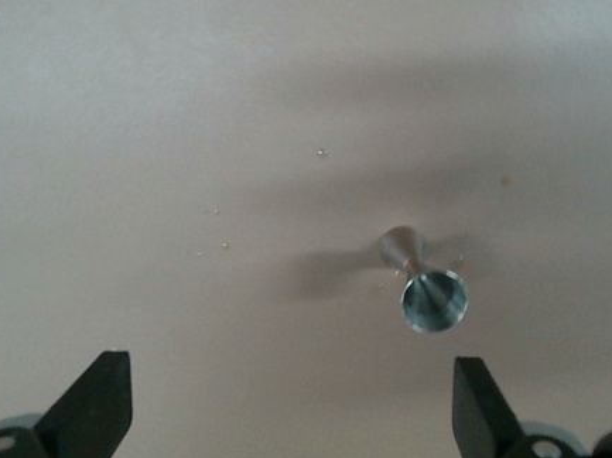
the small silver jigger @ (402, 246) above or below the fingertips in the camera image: above
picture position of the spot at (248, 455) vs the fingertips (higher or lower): lower
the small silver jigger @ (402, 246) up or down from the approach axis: down
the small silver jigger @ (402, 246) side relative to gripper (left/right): right
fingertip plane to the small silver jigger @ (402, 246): 33.6 cm
